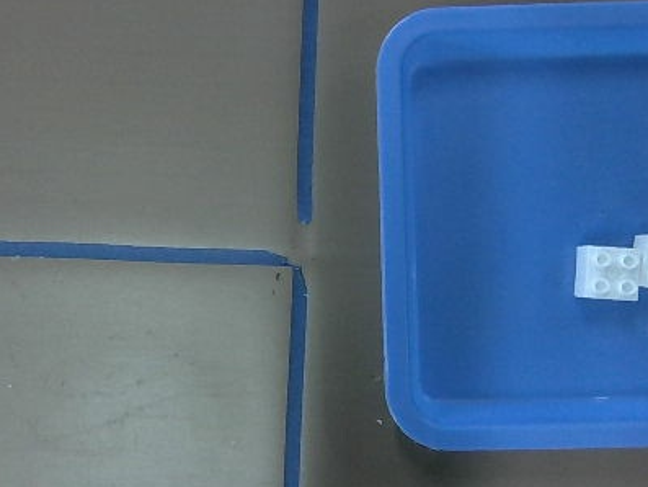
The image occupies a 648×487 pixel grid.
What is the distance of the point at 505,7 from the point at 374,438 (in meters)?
0.277

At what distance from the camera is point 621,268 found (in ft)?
1.550

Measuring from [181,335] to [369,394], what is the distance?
127mm

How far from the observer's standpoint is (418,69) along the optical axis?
48.9cm

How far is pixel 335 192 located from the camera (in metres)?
0.489

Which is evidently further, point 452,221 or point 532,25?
point 452,221

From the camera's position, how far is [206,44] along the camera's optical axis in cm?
48.9

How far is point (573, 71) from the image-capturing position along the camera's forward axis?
1.618 feet

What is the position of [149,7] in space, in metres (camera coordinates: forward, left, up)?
(0.488, 0.114, 0.154)

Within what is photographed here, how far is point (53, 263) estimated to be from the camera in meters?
0.484

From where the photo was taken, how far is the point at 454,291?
0.489m

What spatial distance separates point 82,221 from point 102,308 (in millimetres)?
58

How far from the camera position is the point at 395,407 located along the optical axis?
457 millimetres

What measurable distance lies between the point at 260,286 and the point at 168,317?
0.063 meters

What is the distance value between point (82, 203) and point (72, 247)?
29mm

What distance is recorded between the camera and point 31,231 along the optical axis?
48.4 cm

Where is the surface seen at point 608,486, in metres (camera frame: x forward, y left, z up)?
(0.490, -0.179, -0.154)

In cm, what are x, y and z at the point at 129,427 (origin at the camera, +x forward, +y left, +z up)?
(48.4, 12.6, -11.9)

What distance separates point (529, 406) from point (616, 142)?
0.176 metres
